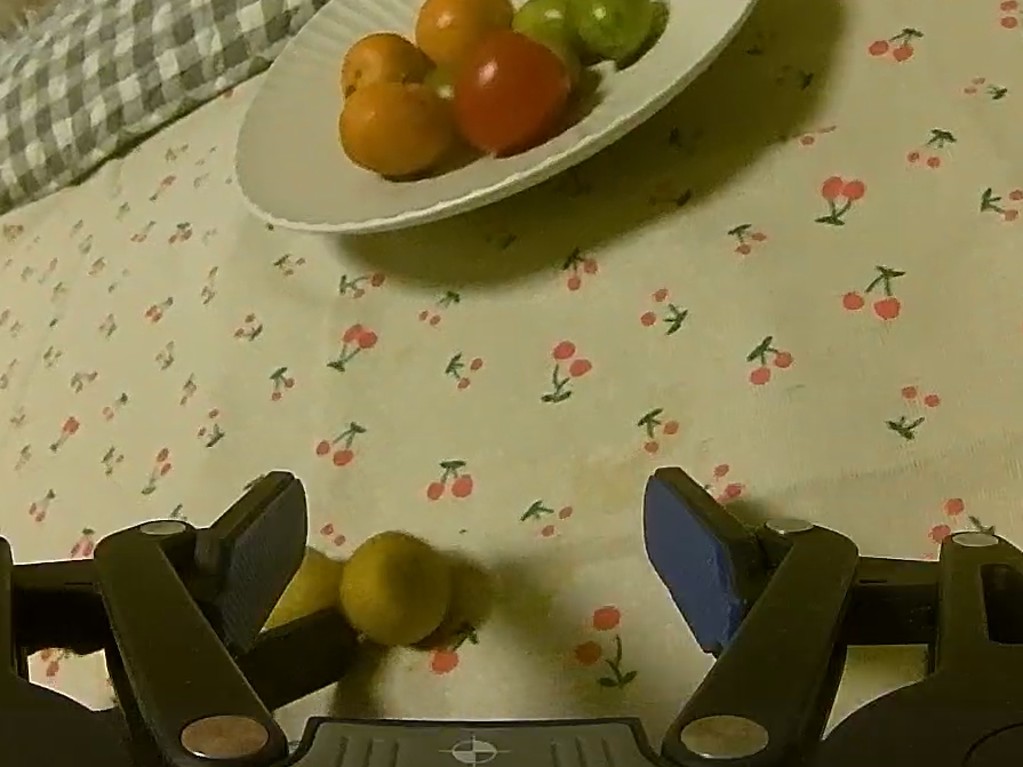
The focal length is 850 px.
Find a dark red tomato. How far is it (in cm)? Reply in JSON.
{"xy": [517, 82], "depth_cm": 24.9}
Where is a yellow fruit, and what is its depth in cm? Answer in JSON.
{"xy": [396, 583], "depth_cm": 17.8}
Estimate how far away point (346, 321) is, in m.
0.275
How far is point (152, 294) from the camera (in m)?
0.353
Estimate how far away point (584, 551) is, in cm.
18.1
